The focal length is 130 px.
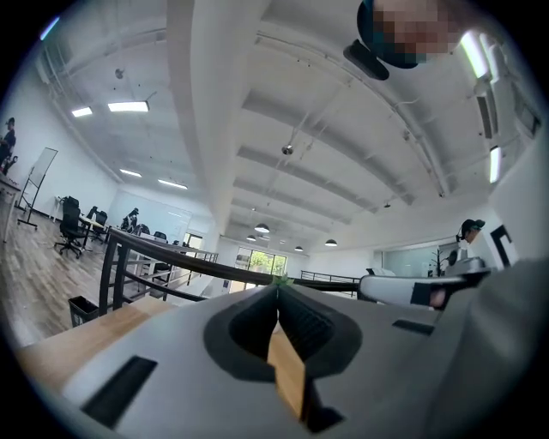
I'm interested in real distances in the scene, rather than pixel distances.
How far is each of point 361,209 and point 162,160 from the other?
8.127 m

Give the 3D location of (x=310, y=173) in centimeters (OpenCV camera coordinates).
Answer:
(108.1, -141.1, 362.8)

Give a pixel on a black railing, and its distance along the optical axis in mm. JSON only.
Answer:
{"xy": [155, 252], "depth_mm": 607}

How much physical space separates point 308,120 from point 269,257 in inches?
241.32

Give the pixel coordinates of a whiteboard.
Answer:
[39,177]

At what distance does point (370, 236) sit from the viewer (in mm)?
4747

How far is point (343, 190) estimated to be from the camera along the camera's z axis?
4.010 meters

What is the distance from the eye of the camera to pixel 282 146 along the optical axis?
2.877 m

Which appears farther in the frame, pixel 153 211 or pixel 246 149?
pixel 153 211

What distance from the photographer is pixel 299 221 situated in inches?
248.86

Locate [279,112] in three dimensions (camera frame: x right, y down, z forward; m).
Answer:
(0.091, -2.029, 2.004)

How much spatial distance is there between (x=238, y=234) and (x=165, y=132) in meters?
5.450

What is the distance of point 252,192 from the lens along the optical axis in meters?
4.764

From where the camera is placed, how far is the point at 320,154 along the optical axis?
2.877 m

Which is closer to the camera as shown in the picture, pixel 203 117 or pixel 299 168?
pixel 203 117

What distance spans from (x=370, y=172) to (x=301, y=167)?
1.817 m

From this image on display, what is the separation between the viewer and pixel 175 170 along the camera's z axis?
423.2 cm

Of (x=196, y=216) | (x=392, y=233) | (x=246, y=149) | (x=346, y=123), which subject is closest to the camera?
(x=346, y=123)

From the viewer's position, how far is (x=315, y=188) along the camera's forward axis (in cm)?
414.9
